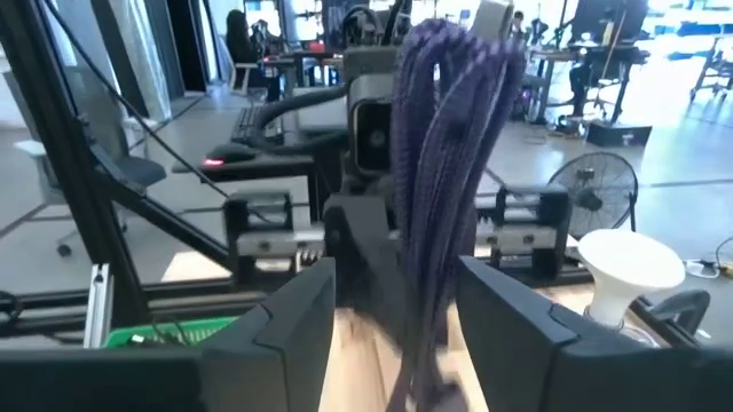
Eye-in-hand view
The estimated depth of the surface at [154, 211] from the camera is 46.2 centimeters.
Measured in 3D, the distance from the surface at [541, 81] to the surface at [164, 254] is 449.0 centimeters.
Seen from the camera, the surface at [623, 367] lies at a depth of 4.8 centimeters.
Looking at the surface at [678, 26] and the surface at [337, 349], the one further back is the surface at [678, 26].
The z-distance from the camera to the surface at [541, 81] is 452.8 centimeters.
Taking depth into account, the surface at [337, 349] and the surface at [640, 325] are 42.2 centimeters apart.
